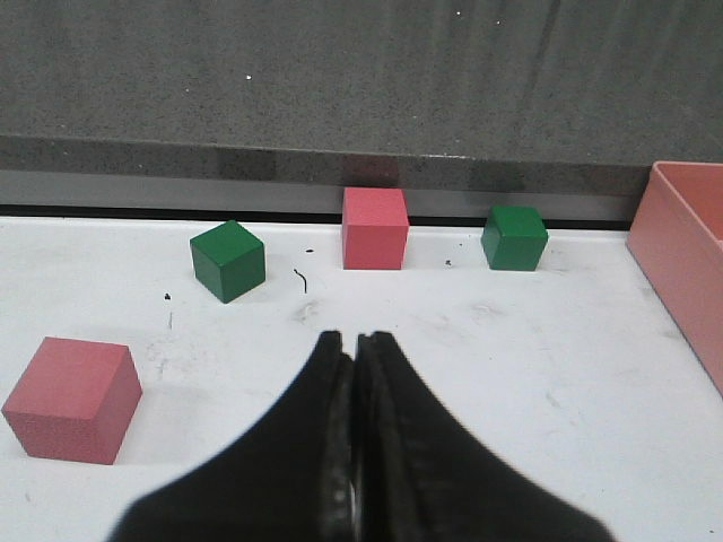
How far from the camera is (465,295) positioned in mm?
544

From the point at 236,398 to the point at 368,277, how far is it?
0.585 ft

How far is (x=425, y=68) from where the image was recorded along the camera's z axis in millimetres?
712

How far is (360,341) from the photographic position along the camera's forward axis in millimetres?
115

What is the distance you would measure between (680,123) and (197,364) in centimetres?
60.2

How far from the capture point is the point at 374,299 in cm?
52.7

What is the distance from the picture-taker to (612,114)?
2.170 feet

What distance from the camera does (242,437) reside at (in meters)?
0.072

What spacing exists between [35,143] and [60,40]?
22.1cm

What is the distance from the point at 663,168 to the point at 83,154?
574 mm

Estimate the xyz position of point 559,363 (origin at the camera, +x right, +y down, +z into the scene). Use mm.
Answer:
(175, 104, 493)

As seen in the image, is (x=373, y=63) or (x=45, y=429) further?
(x=373, y=63)

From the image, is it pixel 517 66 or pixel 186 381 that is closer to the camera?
pixel 186 381

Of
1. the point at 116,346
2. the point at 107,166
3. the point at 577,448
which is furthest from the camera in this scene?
the point at 107,166

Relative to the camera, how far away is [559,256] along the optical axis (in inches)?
23.61

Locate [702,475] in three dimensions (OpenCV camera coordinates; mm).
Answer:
(258, 175, 423)

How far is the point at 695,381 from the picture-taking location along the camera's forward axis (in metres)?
0.491

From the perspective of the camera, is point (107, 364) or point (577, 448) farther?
point (577, 448)

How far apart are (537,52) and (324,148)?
412 millimetres

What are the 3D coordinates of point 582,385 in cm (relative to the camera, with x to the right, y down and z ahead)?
(18.8, 11.9, 47.7)

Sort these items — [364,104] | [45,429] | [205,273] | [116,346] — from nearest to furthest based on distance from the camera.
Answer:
[45,429] < [116,346] < [205,273] < [364,104]

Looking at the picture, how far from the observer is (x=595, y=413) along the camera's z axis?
45.7 centimetres

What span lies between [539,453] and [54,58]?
0.642m
